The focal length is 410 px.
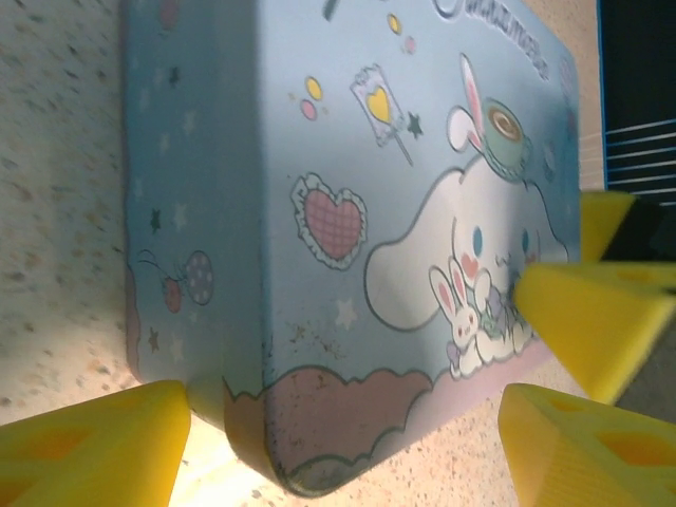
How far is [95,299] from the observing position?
113mm

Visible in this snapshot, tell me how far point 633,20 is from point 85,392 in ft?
2.48

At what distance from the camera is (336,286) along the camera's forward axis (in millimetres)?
75

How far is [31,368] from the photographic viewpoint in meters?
0.10

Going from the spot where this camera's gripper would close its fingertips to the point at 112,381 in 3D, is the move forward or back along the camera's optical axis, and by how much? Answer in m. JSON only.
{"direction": "forward", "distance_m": 0.023}

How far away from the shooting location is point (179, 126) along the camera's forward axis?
86 millimetres

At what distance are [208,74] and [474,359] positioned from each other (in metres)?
0.09

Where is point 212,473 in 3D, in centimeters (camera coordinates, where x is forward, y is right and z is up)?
(13.7, -4.2, -7.4)

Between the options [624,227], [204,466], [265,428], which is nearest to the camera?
[265,428]

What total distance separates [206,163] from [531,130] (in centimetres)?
11.5

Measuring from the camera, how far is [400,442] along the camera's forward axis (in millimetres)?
88

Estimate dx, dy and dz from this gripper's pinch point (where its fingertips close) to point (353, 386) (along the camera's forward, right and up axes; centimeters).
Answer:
(-1.5, 0.2, 0.9)

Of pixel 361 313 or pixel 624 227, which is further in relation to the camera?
pixel 624 227

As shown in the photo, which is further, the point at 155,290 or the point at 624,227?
the point at 624,227

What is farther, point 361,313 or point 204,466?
point 204,466

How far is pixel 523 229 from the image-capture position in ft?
0.44

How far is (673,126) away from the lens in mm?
548

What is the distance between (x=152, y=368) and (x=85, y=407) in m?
0.03

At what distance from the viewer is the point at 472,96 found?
11.2 cm

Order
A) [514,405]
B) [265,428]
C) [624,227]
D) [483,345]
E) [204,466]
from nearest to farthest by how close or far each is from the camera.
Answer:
[265,428]
[514,405]
[483,345]
[204,466]
[624,227]

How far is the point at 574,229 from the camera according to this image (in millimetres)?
171

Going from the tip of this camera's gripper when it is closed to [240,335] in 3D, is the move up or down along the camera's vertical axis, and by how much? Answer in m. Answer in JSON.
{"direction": "up", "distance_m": 0.020}

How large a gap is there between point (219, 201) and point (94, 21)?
82mm

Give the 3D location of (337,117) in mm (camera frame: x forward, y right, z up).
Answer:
(75, 0, 25)

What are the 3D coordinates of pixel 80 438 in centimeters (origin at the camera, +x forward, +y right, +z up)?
(6.8, -4.3, -3.1)

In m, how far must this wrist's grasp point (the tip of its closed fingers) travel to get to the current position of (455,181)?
0.06

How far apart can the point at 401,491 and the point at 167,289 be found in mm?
183
